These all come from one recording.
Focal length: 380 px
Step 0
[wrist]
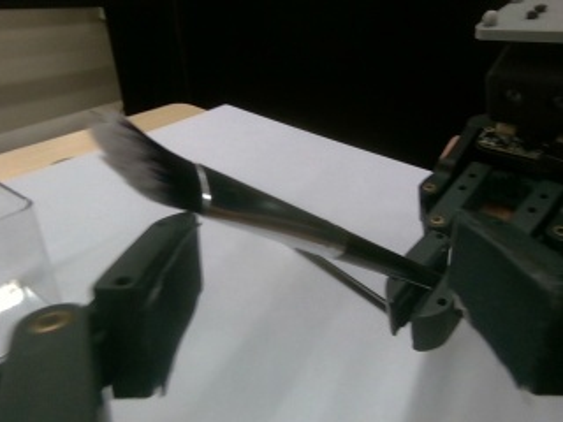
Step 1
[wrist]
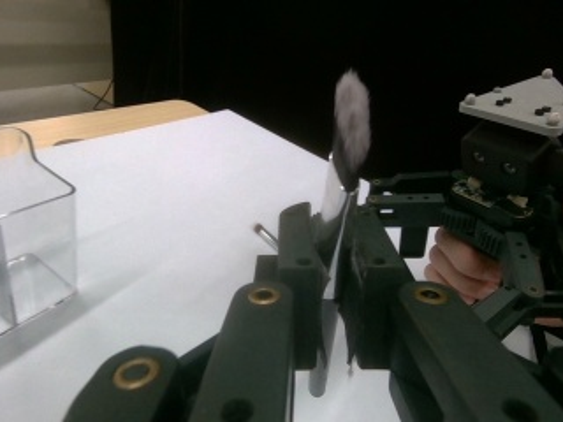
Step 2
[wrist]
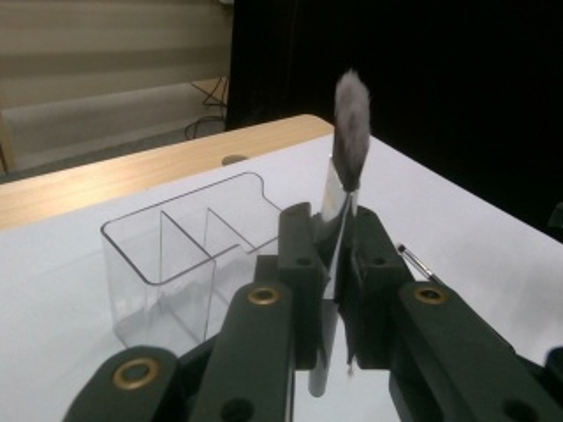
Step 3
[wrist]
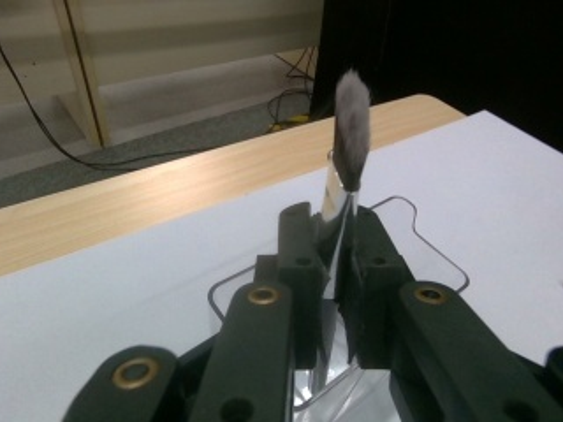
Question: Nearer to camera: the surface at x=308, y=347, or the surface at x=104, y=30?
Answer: It's the surface at x=308, y=347.

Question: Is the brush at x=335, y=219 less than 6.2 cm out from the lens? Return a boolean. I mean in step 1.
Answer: false

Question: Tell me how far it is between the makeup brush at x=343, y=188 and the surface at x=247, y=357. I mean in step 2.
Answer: Just about 3.9 cm.

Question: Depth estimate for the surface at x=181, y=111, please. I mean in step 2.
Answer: The surface at x=181, y=111 sits about 199.0 cm away.

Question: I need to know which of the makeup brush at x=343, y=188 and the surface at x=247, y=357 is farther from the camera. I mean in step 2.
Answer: The makeup brush at x=343, y=188 is deeper.

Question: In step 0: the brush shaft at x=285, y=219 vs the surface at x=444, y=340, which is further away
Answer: The surface at x=444, y=340 lies farther out.

